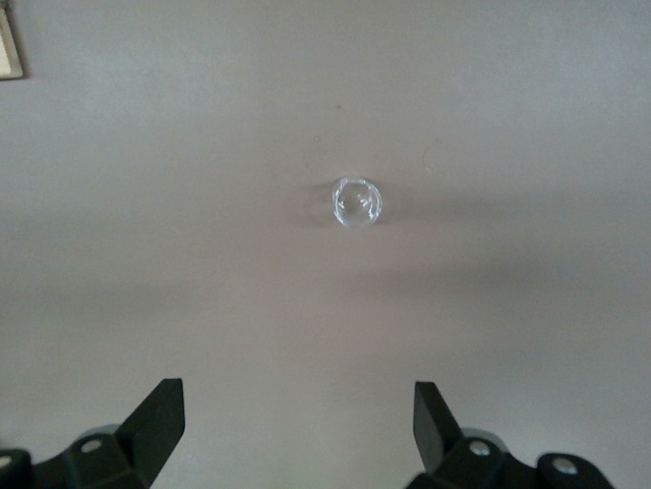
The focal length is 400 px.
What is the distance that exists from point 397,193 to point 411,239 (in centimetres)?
5.9

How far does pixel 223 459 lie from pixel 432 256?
405mm

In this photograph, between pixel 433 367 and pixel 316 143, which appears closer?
pixel 316 143

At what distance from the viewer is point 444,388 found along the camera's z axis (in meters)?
0.525

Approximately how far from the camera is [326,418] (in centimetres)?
53.3

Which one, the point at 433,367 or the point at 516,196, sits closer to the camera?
the point at 516,196

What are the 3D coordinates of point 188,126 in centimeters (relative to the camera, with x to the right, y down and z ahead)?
(-14.9, -12.7, 41.8)

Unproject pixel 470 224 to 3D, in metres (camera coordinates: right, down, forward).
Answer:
(0.166, -0.025, 0.459)

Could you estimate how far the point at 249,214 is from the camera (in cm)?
44.8

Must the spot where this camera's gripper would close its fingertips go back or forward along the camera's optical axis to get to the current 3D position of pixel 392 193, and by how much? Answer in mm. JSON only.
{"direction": "forward", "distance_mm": 282}

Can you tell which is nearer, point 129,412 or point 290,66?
point 290,66

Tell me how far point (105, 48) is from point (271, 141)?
187 millimetres

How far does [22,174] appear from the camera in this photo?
16.81 inches

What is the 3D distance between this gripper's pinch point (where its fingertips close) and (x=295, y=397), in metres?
0.387

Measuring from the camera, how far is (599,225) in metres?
0.463

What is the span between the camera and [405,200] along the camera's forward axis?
448 mm

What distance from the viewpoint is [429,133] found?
1.401 ft

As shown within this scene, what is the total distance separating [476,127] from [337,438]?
439mm

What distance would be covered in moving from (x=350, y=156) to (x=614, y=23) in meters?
0.300

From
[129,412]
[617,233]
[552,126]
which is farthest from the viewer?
[129,412]

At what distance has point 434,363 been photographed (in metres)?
0.513

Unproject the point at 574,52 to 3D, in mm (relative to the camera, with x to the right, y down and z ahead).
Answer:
(257, -202, 407)

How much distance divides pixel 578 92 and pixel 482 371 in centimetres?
35.1

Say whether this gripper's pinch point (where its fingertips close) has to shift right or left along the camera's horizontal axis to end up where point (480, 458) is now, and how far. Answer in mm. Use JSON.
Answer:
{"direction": "right", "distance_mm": 50}

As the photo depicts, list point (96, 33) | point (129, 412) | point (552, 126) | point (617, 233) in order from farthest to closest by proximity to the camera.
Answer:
point (129, 412), point (617, 233), point (552, 126), point (96, 33)

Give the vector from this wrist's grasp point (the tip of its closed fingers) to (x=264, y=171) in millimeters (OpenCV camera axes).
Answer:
(-59, -142, 270)

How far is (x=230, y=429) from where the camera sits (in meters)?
0.534
